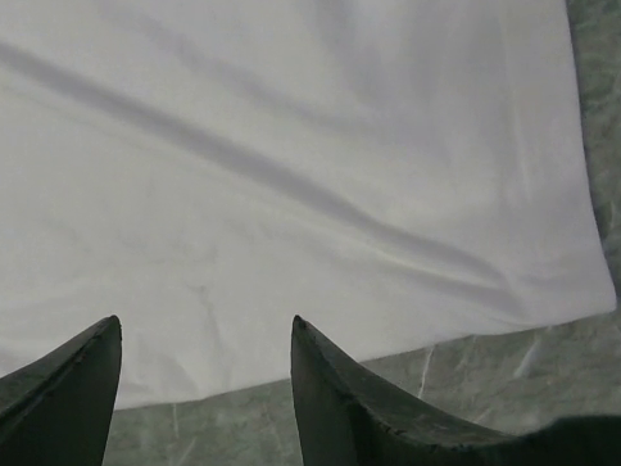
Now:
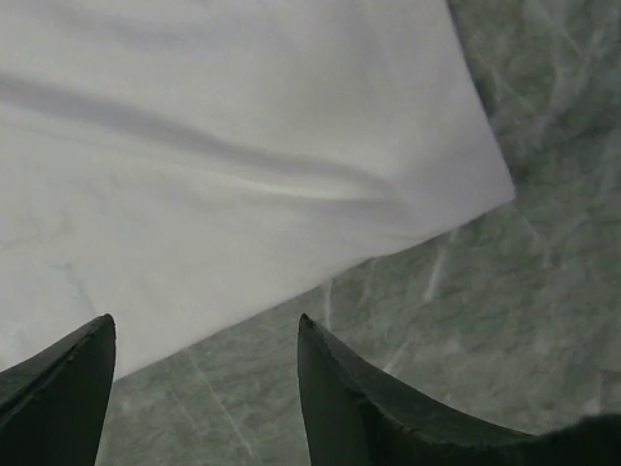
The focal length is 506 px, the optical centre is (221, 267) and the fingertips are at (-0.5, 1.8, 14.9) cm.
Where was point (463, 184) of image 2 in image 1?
[570, 288]
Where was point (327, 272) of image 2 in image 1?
[434, 339]
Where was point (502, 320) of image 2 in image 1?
[579, 405]
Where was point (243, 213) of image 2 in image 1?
[372, 277]
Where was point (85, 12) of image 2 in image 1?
[273, 92]
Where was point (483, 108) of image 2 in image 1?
[597, 231]
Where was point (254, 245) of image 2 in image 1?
[375, 305]
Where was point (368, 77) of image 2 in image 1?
[505, 190]
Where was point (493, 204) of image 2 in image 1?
[595, 311]
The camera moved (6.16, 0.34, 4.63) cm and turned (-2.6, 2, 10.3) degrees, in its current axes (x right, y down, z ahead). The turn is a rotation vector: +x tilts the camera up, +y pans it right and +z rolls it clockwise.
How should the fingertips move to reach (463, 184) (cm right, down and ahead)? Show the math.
Same point in image 1: (570, 288)
Lens distortion: small
With the camera's turn undone = (570, 288) rotated by (2.6, -2, -10.3) degrees = (541, 205)
Disparity in x = 541 - 463 = 78 px
Pixels from centre = 541 - 221 = 320 px
Depth = (focal length · move right - pixels from centre · move ahead) / disparity = (506 · 6.16 - 320 · 4.63) / 78 = (3116.96 - 1481.6) / 78 = 1635.36 / 78 = 21.0 cm
Right of the camera = (x - centre x) · depth / focal length = (463 - 221) · 21.0 / 506 = 10.0 cm
Down from the camera = (y - centre y) · depth / focal length = (184 - 267) · 21.0 / 506 = -3.4 cm
From the fingertips = (right, down, depth) - fingertips = (10.0, -3.4, 21.0) - (-0.5, 1.8, 14.9) = (10.5, -5.2, 6.1) cm
Between the fingers? no
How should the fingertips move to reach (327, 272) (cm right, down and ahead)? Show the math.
Same point in image 1: (434, 339)
Lens distortion: small
With the camera's turn undone = (434, 339) rotated by (2.6, -2, -10.3) degrees = (420, 278)
Disparity in x = 420 - 327 = 93 px
Pixels from centre = 420 - 221 = 199 px
Depth = (focal length · move right - pixels from centre · move ahead) / disparity = (506 · 6.16 - 199 · 4.63) / 93 = (3116.96 - 921.37) / 93 = 2195.59 / 93 = 23.6 cm
Right of the camera = (x - centre x) · depth / focal length = (327 - 221) · 23.6 / 506 = 4.9 cm
Down from the camera = (y - centre y) · depth / focal length = (272 - 267) · 23.6 / 506 = 0.2 cm
From the fingertips = (right, down, depth) - fingertips = (4.9, 0.2, 23.6) - (-0.5, 1.8, 14.9) = (5.4, -1.6, 8.7) cm
Between the fingers? no
